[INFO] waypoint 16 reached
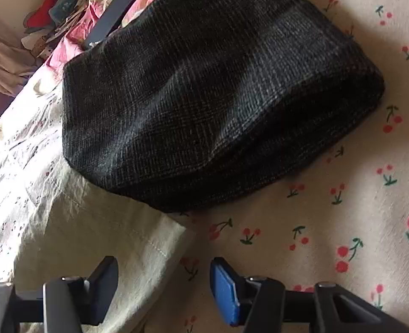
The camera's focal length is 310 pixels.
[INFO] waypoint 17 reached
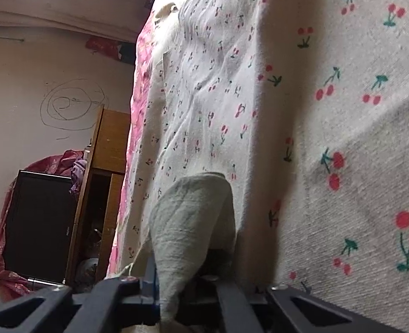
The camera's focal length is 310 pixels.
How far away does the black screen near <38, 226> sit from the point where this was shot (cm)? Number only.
154.5

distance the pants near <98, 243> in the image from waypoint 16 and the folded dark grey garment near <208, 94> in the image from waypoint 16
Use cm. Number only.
11.9

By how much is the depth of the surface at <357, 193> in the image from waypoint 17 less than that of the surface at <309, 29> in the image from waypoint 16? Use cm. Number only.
7.2

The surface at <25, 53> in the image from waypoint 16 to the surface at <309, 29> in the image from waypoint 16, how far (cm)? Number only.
217.0

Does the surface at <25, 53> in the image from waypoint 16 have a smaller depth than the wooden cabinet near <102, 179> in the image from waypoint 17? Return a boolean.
false

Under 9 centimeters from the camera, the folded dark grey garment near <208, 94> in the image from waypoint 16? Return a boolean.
false

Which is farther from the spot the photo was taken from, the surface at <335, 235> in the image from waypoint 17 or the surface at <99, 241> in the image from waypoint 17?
surface at <99, 241> in the image from waypoint 17

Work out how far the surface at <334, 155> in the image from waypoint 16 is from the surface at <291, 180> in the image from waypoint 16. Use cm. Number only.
3.2

